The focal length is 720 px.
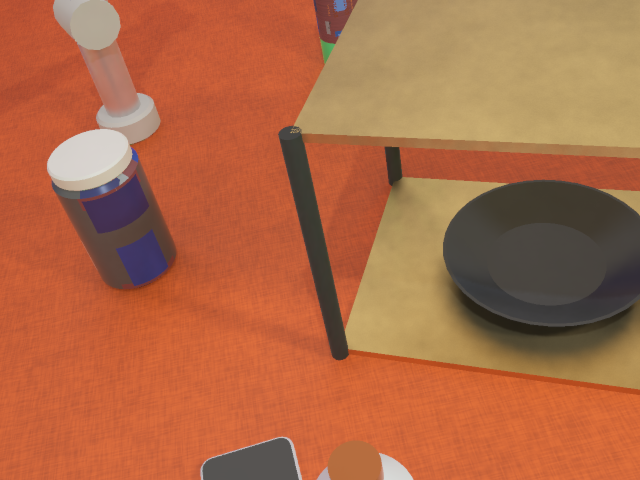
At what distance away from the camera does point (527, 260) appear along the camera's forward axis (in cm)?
65.1

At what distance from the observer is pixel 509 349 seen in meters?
0.59

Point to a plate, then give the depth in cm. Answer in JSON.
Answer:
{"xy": [546, 252], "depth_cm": 65.4}

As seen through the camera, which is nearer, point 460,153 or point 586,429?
point 586,429

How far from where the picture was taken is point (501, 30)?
51.3cm

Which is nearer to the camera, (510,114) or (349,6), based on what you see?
(510,114)

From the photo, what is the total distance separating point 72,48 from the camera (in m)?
1.14

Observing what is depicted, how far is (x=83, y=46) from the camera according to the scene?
81.2 centimetres

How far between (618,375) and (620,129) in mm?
230

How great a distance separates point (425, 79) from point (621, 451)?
11.94 inches

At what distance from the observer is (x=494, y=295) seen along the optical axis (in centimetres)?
62.1

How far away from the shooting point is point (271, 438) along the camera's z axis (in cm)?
57.4

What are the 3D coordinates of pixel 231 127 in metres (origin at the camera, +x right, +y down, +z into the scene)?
(-0.112, -0.142, 0.905)

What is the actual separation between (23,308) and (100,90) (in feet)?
0.96

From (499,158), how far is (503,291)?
0.667 ft

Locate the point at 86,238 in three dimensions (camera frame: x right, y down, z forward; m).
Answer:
(-0.220, -0.001, 0.674)

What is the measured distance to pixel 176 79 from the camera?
1.01 m

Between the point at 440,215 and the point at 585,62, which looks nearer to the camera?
the point at 585,62
